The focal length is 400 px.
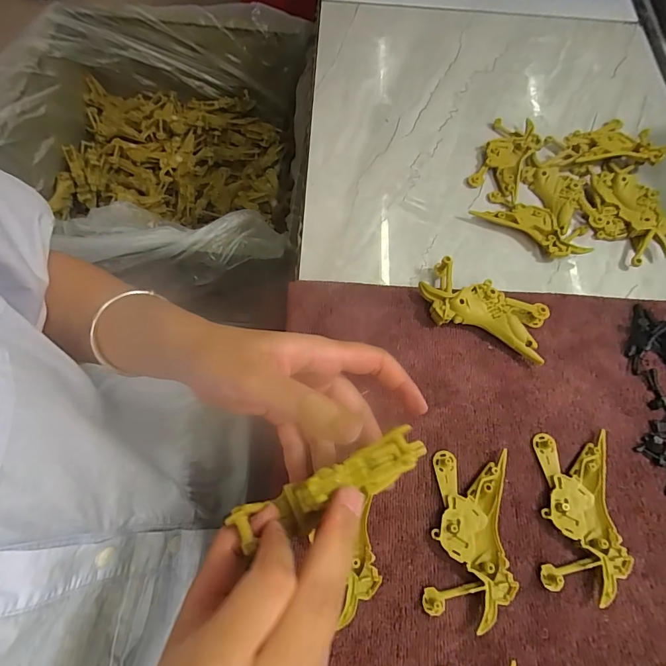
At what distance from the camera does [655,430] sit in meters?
0.29

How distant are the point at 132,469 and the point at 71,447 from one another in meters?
0.06

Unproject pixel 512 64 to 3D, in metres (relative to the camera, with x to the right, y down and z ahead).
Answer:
(0.200, -0.299, 0.451)

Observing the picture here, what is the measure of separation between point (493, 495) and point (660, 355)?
7.13 inches

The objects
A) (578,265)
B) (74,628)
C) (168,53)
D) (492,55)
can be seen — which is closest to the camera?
(74,628)

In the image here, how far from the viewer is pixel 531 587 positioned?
0.26 metres

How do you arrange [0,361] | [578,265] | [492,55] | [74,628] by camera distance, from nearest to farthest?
[0,361], [74,628], [578,265], [492,55]

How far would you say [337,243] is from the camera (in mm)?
358

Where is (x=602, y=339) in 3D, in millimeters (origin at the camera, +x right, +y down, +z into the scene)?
(215, 6, 324)

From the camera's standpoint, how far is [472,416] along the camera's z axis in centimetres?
29.8

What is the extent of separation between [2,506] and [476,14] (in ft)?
2.09

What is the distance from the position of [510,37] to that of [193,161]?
0.51 m

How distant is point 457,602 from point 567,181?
361 mm

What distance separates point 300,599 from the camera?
15.3 centimetres

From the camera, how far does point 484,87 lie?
1.436 feet

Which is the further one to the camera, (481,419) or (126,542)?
(481,419)

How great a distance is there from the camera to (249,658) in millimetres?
142

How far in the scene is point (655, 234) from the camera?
349 mm

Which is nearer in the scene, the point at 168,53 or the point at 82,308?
the point at 82,308

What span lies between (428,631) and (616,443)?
0.601 feet

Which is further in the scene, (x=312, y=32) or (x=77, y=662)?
(x=312, y=32)

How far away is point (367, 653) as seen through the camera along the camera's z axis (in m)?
0.24

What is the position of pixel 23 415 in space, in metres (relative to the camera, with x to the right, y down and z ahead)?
(-0.146, 0.039, 0.191)
